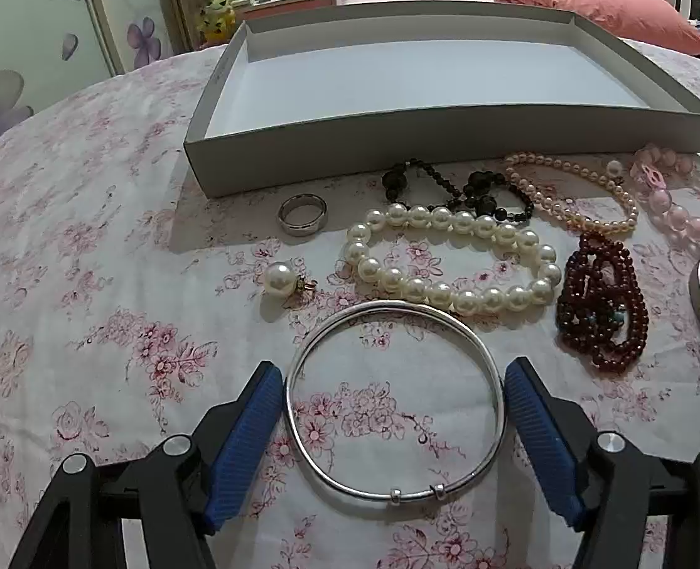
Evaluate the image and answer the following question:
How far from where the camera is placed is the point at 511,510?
3.71 inches

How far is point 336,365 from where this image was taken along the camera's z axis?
0.129 m

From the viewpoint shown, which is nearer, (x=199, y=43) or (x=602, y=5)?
(x=602, y=5)

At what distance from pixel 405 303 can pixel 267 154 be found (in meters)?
0.092

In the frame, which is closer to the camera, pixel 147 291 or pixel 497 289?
pixel 497 289

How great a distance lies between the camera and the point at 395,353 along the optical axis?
130mm

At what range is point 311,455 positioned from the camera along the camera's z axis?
11.2 cm

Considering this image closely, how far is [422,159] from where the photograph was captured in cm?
17.7

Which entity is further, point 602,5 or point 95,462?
point 602,5

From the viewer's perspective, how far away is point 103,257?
0.171 m

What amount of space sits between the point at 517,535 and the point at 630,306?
97 millimetres

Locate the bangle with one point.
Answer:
[395,402]

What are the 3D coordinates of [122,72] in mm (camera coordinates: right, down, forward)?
(-936, -812, 1173)

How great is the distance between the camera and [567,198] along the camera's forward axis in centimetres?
16.4

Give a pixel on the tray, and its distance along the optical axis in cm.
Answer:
(446, 135), 16.6 cm

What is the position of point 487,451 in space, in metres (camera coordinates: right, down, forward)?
(0.041, 0.052, 0.106)

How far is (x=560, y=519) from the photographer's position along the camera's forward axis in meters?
0.089

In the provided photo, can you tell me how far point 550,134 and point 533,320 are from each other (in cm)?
10.4

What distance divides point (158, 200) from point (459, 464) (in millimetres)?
190
